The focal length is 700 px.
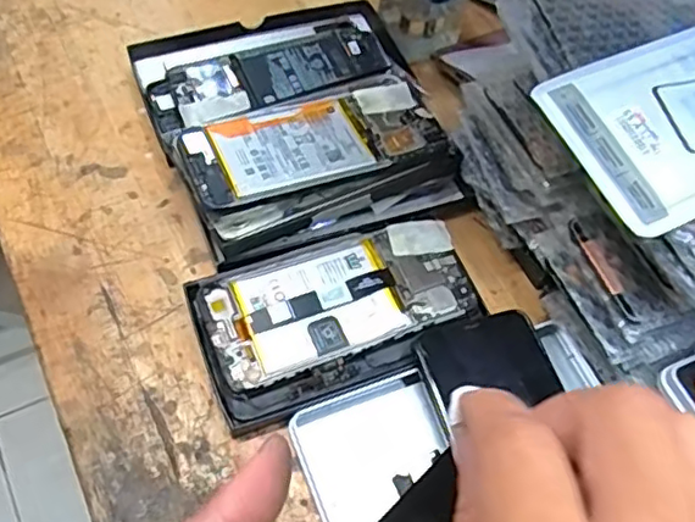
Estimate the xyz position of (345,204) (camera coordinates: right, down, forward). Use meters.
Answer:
(-0.001, -0.036, 0.440)

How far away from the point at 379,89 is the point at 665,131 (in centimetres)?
19.8

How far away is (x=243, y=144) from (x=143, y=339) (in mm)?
133

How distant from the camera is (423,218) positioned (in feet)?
1.506

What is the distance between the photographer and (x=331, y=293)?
41.9 cm

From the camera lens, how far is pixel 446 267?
438 millimetres

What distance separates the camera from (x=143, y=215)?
0.457 m

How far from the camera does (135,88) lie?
1.660ft

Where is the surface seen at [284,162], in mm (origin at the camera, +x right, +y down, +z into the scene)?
(-39, -61, 431)

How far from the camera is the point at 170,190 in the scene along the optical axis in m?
0.469

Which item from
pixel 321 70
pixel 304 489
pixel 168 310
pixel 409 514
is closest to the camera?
pixel 409 514

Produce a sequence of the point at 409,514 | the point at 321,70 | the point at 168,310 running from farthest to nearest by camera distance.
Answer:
the point at 321,70 > the point at 168,310 > the point at 409,514

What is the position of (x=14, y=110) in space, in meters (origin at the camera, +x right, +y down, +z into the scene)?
(-0.233, -0.105, 0.487)

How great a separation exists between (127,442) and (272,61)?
285 mm

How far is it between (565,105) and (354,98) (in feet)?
0.547

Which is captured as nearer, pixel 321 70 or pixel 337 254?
pixel 337 254

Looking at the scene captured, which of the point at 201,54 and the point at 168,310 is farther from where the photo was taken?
the point at 201,54

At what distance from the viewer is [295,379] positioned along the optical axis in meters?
0.397

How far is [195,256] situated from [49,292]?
0.090 m

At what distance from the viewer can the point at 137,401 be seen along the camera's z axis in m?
0.393

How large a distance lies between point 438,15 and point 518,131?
6.95 inches

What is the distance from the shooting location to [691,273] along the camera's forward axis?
0.317m

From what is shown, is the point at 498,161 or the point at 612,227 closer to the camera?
the point at 612,227
